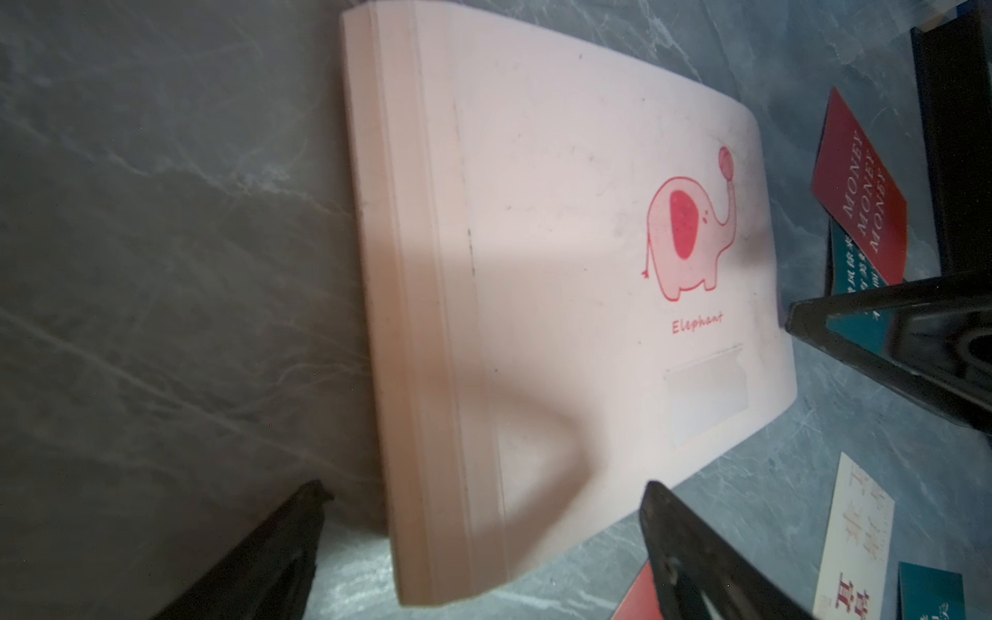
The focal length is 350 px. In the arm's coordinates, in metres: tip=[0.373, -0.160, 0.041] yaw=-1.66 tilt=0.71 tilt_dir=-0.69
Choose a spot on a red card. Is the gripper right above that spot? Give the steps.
Red card: at (855, 190)
Spot straight below the gripper: (485, 501)
Gap right in the image ≈ 0.317 m
Gap up in the image ≈ 0.146 m
Image right, in the arm's axes = (cos(yaw), sin(yaw)) = (cos(-1.66), sin(-1.66)) = (-0.089, -0.996)
Image up, in the arm's axes = (-sin(yaw), cos(yaw)) = (0.996, -0.089)
Move = gap right × image right + gap up × image up = 0.317 × (-0.089, -0.996) + 0.146 × (0.996, -0.089) = (0.117, -0.329) m
New position = tip + move = (0.373, -0.160) + (0.117, -0.329) = (0.490, -0.489) m
Distance to move = √(0.117² + (-0.329)²) = 0.349 m
Lined up (within 0.02 m)? 0.349 ≥ 0.02, so no
